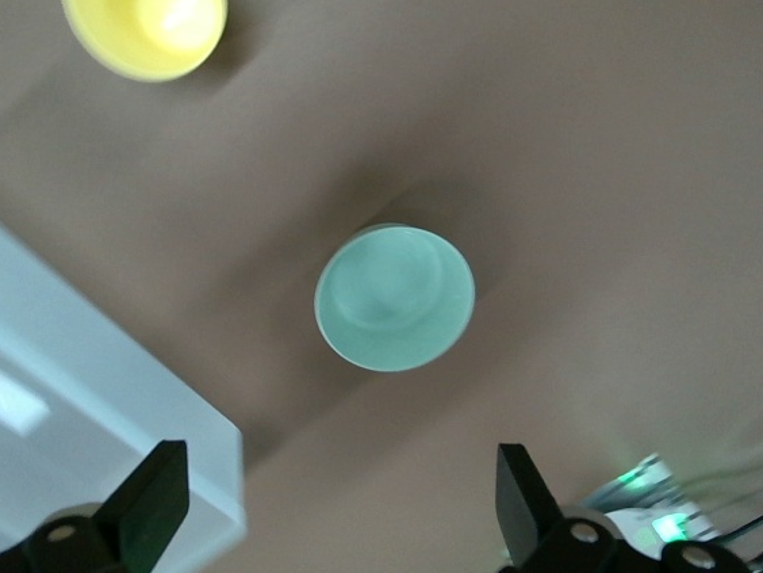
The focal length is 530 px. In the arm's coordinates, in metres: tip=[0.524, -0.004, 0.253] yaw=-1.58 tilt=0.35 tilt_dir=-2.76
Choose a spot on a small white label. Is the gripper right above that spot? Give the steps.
Small white label: at (8, 400)
Going straight down, the gripper lands at: (315, 202)
Error right in the picture ≈ -0.258 m
Error up in the picture ≈ -0.146 m
Picture right, in the arm's axes = (cos(yaw), sin(yaw)) = (cos(-1.58), sin(-1.58)) = (-0.009, -1.000)
Picture up, in the arm's axes = (-sin(yaw), cos(yaw)) = (1.000, -0.009)
Move = error right · picture right + error up · picture up = -0.258 · (-0.009, -1.000) + (-0.146) · (1.000, -0.009) = (-0.144, 0.259) m
Target = tip + move = (0.524, -0.004) + (-0.144, 0.259) = (0.380, 0.255) m
Length of the move = √((-0.144)² + 0.259²) = 0.296 m
Lined up (within 0.02 m)? 0.296 ≥ 0.02, so no
